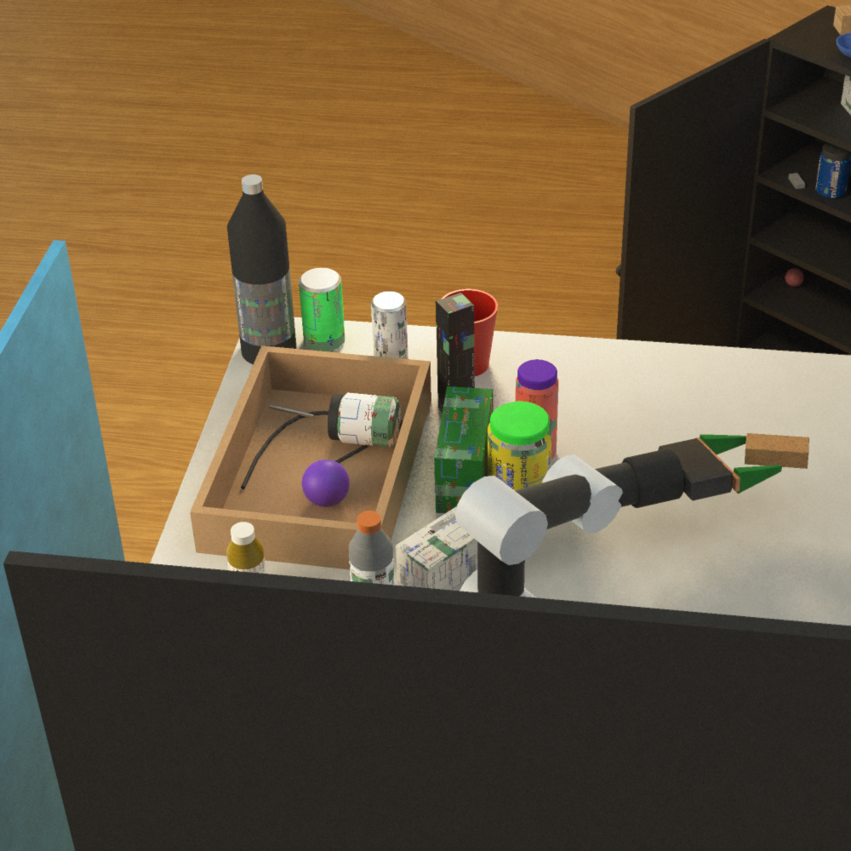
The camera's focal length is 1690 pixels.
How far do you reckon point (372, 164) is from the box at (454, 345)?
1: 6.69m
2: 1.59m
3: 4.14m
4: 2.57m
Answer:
4
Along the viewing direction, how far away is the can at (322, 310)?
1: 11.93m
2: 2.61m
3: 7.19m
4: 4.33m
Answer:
2
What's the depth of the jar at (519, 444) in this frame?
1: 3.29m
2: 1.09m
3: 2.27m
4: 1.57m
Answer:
3
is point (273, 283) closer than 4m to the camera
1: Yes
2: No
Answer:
1
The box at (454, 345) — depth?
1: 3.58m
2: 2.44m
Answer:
2
